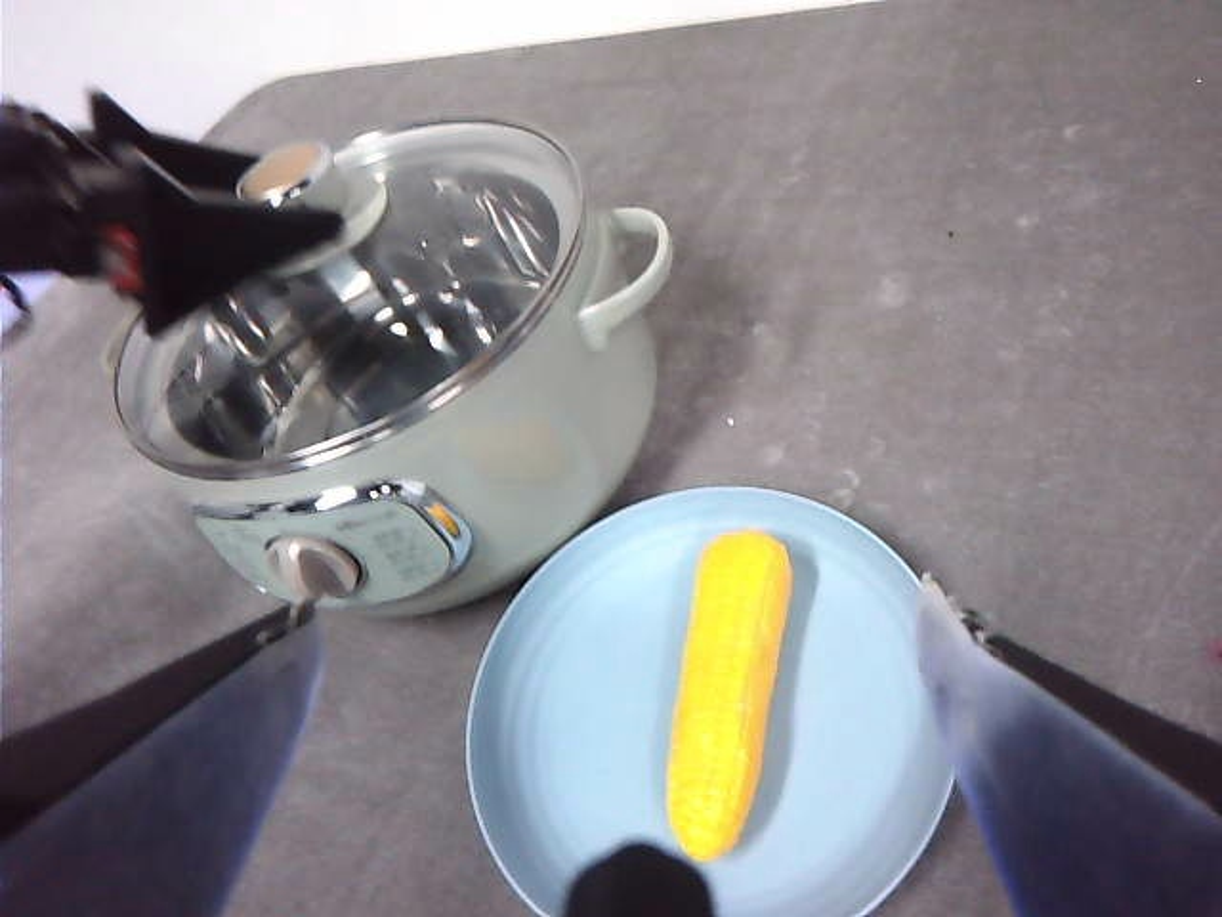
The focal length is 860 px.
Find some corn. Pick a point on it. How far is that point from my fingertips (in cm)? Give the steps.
Where the fingertips would meet: pixel (625, 622), depth ≈ 13.4 cm
Corn: pixel (730, 692), depth ≈ 32.8 cm
Forward = object depth - fingertip depth = 32.8 - 13.4 = 19.4 cm
Right of the fingertips ≈ 4.0 cm
Down from the fingertips ≈ 6.4 cm
Straight-line distance = √(forward² + right² + down²) = √(19.4² + 4.0² + 6.4²) = 20.8 cm
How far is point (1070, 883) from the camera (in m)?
0.097
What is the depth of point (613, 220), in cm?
40.3
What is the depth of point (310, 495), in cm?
34.4
